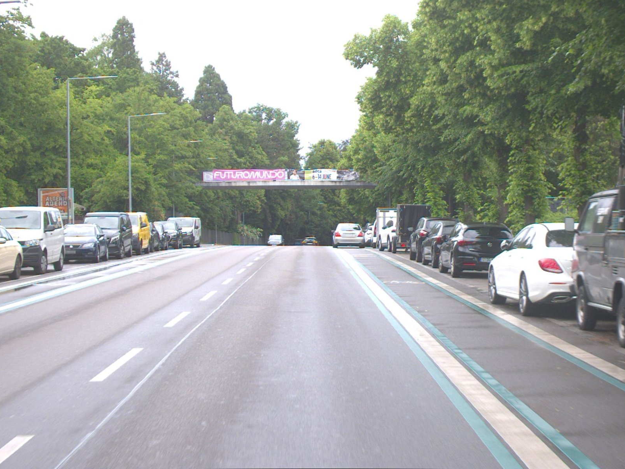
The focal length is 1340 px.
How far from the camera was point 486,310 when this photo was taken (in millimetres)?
21103

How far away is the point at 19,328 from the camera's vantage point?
18108 millimetres

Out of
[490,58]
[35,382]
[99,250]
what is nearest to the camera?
[35,382]

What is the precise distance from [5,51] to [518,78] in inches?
1234

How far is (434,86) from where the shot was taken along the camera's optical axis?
184 ft

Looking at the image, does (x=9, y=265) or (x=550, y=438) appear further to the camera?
(x=9, y=265)

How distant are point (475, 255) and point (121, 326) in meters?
17.6

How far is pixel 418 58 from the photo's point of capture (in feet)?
190

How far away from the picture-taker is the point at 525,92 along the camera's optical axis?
42009mm

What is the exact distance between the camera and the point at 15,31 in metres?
68.0

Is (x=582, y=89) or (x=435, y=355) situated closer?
(x=435, y=355)

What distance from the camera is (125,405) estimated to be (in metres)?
10.6

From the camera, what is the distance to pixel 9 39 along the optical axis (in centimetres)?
6771

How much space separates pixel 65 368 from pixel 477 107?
123 feet

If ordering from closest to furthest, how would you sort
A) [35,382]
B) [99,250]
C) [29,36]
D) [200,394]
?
[200,394], [35,382], [99,250], [29,36]

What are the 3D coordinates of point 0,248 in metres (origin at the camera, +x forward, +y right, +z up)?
(32.76, -7.64, -0.34)

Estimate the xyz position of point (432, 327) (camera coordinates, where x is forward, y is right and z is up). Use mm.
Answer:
(17870, 1599, -1238)

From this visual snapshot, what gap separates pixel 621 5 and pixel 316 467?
19638 mm

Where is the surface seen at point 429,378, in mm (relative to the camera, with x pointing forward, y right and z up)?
(12530, 1092, -1335)

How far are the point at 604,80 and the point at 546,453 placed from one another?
1020 inches

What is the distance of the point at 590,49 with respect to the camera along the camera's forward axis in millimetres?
32711

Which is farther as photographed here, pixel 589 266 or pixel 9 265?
pixel 9 265

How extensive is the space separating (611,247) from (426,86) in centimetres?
4045
